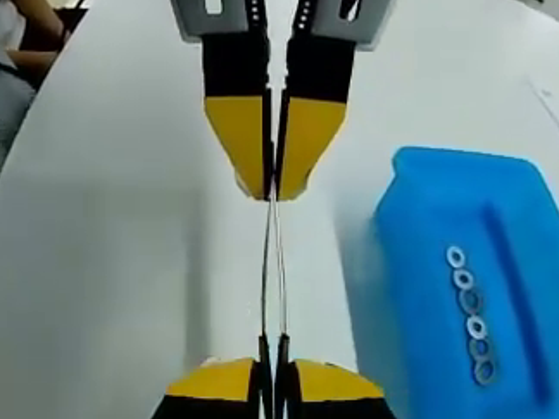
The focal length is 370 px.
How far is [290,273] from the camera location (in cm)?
19.8

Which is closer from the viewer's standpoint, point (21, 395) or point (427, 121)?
point (21, 395)

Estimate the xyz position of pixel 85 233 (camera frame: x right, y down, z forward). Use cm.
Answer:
(-11.1, 1.5, 18.9)

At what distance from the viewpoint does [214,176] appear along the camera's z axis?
0.742 feet

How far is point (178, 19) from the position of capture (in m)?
0.107

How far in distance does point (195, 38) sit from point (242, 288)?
0.127m

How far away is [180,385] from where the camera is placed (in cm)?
8.5

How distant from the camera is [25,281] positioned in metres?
0.165

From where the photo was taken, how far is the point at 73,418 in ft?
0.438

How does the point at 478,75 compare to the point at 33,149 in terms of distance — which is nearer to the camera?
the point at 33,149

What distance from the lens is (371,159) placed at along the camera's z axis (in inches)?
10.17

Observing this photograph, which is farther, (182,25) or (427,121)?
(427,121)

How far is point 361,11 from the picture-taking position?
10.4cm

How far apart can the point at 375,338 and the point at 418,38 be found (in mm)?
371

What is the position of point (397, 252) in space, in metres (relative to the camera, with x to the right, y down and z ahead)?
(0.065, 0.024, 0.195)

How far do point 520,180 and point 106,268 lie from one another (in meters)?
0.270

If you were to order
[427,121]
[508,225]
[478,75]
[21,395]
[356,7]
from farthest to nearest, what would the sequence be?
[478,75]
[427,121]
[508,225]
[21,395]
[356,7]

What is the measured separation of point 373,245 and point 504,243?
106 millimetres

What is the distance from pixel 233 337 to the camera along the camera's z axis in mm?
173

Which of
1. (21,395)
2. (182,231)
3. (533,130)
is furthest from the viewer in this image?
(533,130)

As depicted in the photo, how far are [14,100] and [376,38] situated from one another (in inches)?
10.89

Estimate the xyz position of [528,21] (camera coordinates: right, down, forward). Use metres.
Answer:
(0.578, -0.430, 0.616)

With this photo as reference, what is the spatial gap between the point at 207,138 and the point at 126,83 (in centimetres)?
9.4
